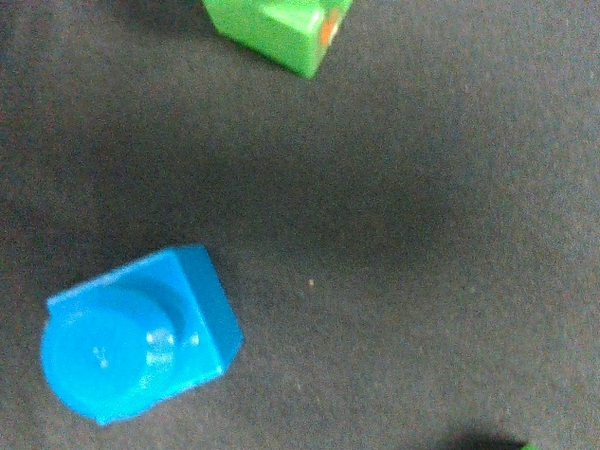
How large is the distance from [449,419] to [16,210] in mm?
138

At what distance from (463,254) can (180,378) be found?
0.086 meters

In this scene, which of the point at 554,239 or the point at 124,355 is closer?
the point at 124,355

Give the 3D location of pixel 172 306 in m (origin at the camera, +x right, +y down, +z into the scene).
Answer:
(-0.027, 0.018, 0.124)

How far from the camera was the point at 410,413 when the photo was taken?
0.543ft

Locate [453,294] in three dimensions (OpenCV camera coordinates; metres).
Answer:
(0.044, 0.020, 0.165)

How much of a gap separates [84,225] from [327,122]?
7.6 cm

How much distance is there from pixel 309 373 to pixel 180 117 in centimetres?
8.3

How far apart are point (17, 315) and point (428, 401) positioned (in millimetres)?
121

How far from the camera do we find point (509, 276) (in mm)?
165

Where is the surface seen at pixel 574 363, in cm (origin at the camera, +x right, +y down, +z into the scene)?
(7.8, 3.9, 16.4)

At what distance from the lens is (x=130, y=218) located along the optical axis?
0.550ft

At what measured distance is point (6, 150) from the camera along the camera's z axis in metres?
0.169

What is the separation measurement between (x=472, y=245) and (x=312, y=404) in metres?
0.065

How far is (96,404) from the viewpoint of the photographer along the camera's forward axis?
110 mm

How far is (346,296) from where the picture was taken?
0.166 metres

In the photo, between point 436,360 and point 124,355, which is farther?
point 436,360

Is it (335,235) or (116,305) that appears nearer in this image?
(116,305)

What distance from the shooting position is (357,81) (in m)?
0.166

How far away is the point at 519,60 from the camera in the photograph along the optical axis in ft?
0.541

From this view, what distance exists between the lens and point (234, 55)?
16.7 centimetres
